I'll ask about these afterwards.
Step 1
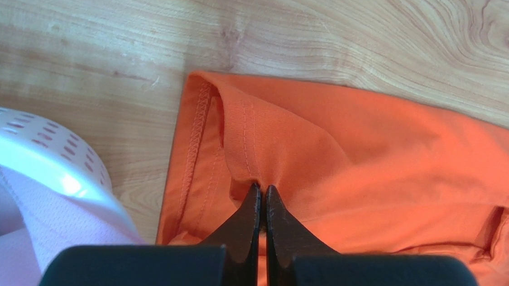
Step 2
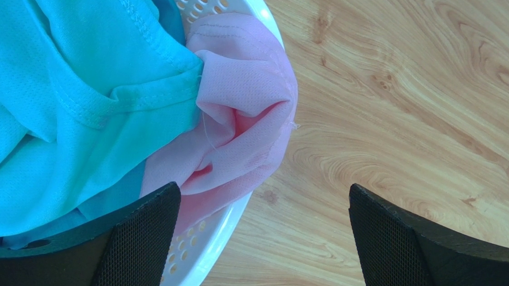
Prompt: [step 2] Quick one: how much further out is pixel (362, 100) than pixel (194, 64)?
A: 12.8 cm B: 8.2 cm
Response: A

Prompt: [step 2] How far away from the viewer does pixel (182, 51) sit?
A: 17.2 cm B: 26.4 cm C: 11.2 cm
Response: A

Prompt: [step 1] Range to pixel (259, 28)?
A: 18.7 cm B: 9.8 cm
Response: A

